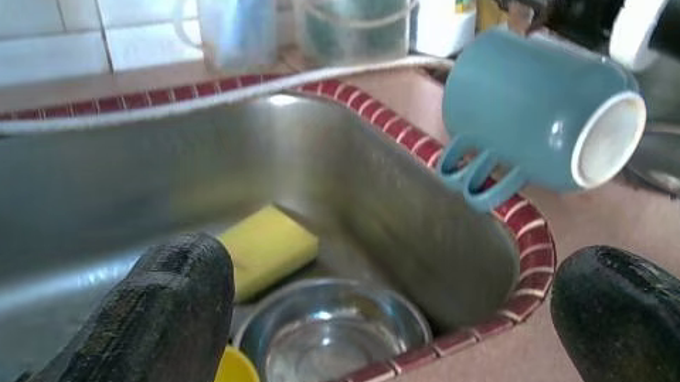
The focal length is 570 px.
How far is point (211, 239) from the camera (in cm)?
10.1
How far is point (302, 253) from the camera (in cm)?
51.1
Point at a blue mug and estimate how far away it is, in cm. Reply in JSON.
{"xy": [520, 108], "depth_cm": 31.2}
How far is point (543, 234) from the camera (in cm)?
30.5
